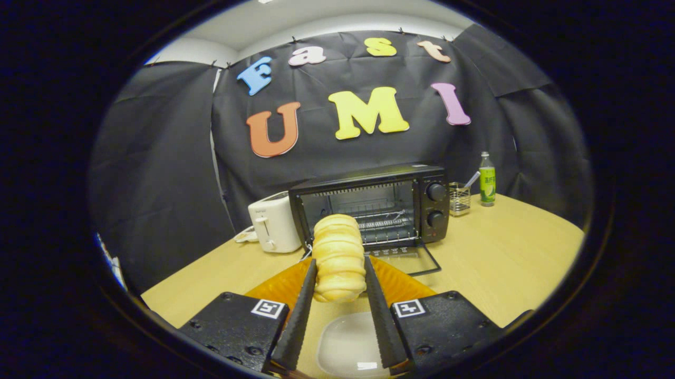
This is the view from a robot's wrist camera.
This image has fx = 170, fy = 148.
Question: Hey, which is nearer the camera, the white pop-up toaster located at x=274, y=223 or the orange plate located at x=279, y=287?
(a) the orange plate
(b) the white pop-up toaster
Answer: a

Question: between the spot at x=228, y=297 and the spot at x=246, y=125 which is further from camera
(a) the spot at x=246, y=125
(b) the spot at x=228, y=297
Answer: a

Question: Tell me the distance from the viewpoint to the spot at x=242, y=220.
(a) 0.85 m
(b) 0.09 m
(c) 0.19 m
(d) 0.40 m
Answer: a

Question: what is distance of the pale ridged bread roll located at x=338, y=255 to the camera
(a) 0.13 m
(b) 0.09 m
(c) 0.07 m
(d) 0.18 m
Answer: a

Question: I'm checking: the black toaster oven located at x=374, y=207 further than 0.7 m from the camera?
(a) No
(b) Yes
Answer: a

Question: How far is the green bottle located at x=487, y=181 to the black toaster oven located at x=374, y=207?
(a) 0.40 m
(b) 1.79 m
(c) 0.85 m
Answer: a

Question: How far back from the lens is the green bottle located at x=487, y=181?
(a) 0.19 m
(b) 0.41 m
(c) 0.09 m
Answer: b

